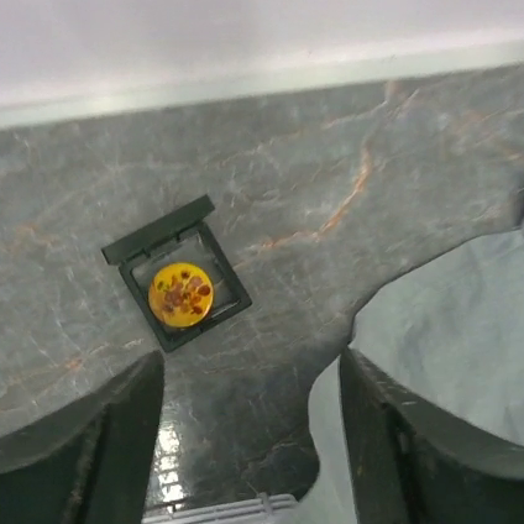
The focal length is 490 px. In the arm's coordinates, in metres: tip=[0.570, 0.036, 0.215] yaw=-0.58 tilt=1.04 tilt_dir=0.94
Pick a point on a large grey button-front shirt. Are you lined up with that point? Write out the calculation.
Large grey button-front shirt: at (515, 330)
Where the gripper would land if lowered vertically: (227, 368)
Error right in the image ≈ 0.221 m
Error up in the image ≈ 0.029 m
Image right, in the arm's axes = (cos(yaw), sin(yaw)) = (cos(-0.58), sin(-0.58)) = (0.836, -0.548)
Image up, in the arm's axes = (-sin(yaw), cos(yaw)) = (0.548, 0.836)
Move = error right * image right + error up * image up = 0.221 * (0.836, -0.548) + 0.029 * (0.548, 0.836) = (0.201, -0.097) m
Target = tip + move = (0.570, 0.036) + (0.201, -0.097) = (0.771, -0.061) m
Distance to move = sqrt(0.201^2 + (-0.097)^2) = 0.223 m
Lined up (within 0.02 m)? 0.223 >= 0.02, so no
